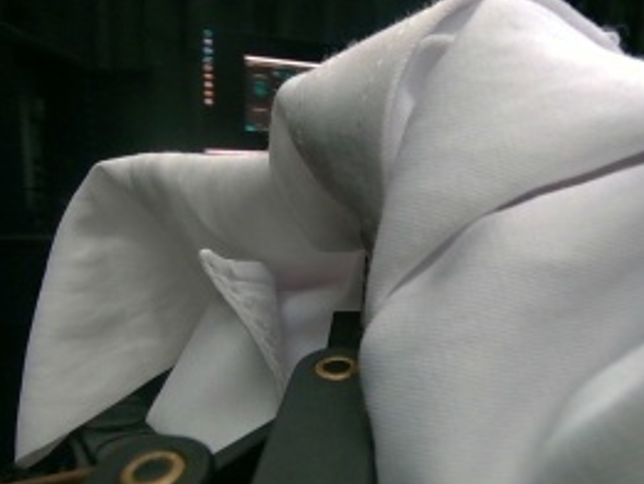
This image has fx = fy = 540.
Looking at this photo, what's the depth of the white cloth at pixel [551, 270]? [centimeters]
The depth is 6.4 centimeters.
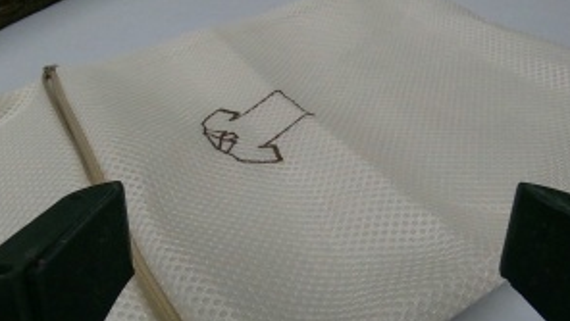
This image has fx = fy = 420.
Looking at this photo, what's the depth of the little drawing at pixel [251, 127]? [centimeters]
The depth is 24.8 centimeters.
